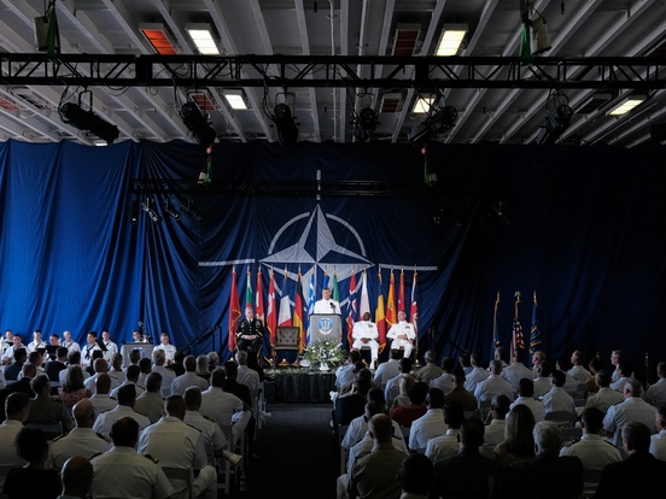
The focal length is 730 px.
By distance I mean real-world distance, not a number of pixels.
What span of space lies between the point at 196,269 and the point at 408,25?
8746 mm

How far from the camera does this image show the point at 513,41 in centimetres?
1130

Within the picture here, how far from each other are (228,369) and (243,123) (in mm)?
8198

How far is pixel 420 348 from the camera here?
16845 millimetres

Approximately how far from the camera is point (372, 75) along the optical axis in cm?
1131

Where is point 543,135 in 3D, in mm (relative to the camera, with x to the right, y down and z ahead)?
(3913, -2104, 13749)

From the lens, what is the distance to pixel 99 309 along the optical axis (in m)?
16.9

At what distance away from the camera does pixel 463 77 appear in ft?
41.1

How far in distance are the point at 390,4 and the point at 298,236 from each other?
28.3 ft

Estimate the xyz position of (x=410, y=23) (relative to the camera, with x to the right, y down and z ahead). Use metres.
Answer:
(1.08, -3.13, 10.36)

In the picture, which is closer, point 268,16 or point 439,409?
point 439,409

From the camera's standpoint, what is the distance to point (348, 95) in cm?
1404

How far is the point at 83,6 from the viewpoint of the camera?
32.7 ft

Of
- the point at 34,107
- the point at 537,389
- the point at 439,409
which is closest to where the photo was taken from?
the point at 439,409

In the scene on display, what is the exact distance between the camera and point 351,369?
1089cm

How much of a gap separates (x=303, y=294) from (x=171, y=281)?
3104 mm

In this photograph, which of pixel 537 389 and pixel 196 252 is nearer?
pixel 537 389

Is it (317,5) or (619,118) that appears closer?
(317,5)

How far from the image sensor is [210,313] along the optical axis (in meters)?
17.0

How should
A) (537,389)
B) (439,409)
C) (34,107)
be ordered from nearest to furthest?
1. (439,409)
2. (537,389)
3. (34,107)

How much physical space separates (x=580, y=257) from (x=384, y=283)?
4588 mm

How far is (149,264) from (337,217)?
4.55 m

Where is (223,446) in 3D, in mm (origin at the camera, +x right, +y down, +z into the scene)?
(-1180, 2132, 7703)
